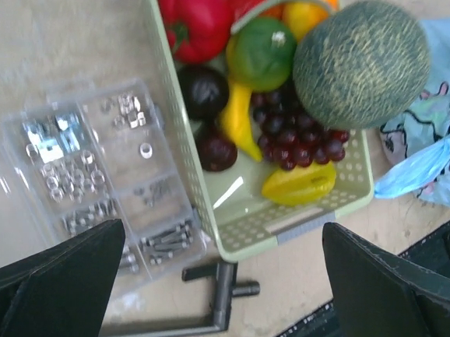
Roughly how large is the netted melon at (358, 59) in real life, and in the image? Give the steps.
Real span ≈ 10.2 cm
Opposite edges: (332, 15), (393, 116)
Apparent span = √((393 - 332)² + (116 - 15)²) = 118 px
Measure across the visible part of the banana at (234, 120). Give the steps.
Real span ≈ 3.6 cm
Opposite edges: (219, 123), (250, 118)
Apparent span = √((250 - 219)² + (123 - 118)²) = 31 px
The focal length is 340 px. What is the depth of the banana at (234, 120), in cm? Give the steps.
Distance = focal length · real span / apparent span = 340 · 3.6 / 31 = 39.5 cm
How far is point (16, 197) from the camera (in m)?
0.32
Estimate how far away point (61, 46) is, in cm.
33.4
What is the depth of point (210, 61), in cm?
37.0
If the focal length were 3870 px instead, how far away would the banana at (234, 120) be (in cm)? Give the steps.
Distance = focal length · real span / apparent span = 3870 · 3.6 / 31 = 449.4 cm
